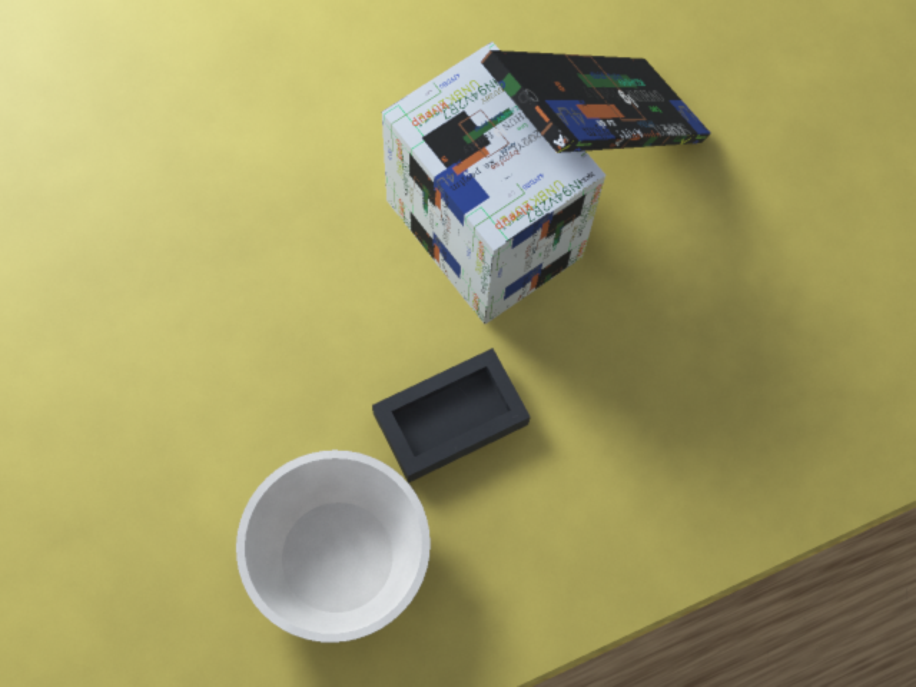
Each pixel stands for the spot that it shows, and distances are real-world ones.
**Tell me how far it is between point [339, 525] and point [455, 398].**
4.0 inches

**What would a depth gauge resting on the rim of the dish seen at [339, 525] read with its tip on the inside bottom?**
1.5 inches

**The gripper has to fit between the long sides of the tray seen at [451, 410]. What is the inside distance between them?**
1.2 inches

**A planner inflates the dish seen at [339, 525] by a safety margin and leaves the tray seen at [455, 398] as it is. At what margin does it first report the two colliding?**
0.5 inches

